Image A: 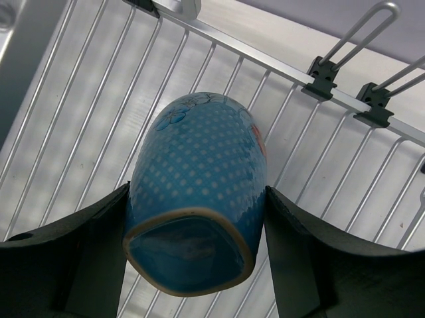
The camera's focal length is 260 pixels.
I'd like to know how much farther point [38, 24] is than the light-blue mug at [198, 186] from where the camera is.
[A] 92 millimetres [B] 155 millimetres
[B] 155 millimetres
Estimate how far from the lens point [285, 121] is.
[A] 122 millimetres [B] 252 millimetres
[B] 252 millimetres
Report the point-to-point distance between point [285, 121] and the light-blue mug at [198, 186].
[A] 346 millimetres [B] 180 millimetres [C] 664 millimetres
[B] 180 millimetres
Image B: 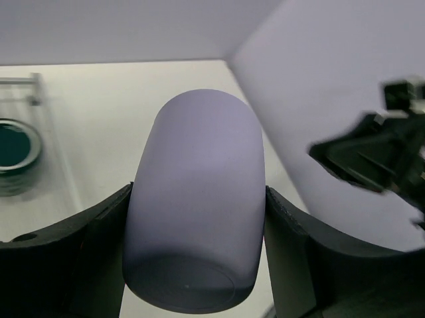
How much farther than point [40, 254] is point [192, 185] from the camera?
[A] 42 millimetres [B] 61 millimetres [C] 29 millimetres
[A] 42 millimetres
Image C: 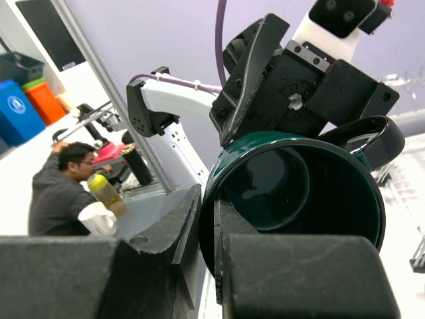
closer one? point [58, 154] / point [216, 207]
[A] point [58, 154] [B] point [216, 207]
[B] point [216, 207]
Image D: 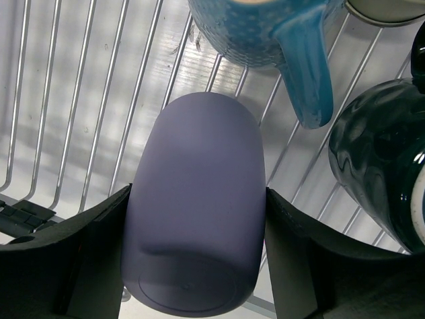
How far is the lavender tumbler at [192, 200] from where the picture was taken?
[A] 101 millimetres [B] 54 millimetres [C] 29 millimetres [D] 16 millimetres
[A] 101 millimetres
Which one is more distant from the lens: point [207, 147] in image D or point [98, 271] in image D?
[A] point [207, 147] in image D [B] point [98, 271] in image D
[A] point [207, 147] in image D
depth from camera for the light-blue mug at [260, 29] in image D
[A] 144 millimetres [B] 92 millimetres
[B] 92 millimetres
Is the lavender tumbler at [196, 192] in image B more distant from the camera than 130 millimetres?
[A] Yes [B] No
[B] No
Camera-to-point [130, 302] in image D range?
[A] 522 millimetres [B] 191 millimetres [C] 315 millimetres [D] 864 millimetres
[C] 315 millimetres
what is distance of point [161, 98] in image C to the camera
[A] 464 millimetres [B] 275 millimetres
[A] 464 millimetres
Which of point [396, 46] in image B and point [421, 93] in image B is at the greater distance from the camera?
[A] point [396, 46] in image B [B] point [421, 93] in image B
[A] point [396, 46] in image B
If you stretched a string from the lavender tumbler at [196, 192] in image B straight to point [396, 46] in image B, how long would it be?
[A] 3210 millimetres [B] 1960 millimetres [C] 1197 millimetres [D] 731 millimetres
[D] 731 millimetres
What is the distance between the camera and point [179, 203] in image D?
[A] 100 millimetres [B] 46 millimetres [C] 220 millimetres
[A] 100 millimetres
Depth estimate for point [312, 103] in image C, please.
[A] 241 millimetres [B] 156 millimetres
[A] 241 millimetres
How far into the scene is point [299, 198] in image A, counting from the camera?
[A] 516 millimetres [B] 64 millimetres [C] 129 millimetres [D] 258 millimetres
[D] 258 millimetres
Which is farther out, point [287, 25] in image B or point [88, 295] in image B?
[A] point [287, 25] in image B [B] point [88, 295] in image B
[A] point [287, 25] in image B
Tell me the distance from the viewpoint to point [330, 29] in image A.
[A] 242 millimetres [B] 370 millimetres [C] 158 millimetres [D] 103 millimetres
[A] 242 millimetres
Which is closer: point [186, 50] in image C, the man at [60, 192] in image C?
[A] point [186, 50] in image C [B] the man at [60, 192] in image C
[A] point [186, 50] in image C
